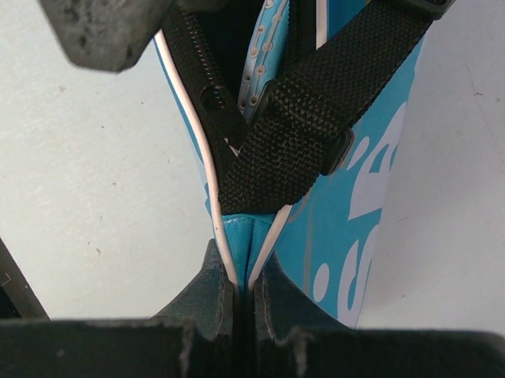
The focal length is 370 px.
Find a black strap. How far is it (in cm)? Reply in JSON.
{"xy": [325, 93], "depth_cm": 9.0}
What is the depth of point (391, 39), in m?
0.103
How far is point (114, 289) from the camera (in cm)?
28.3
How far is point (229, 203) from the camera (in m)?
0.097
